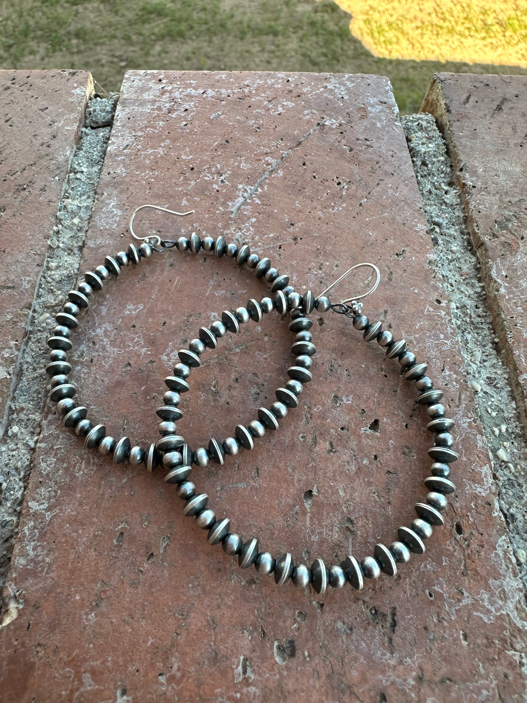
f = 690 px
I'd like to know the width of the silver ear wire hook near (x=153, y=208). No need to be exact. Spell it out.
Ten millimetres
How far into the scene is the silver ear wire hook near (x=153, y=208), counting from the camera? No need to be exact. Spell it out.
One hundred seventy-seven millimetres
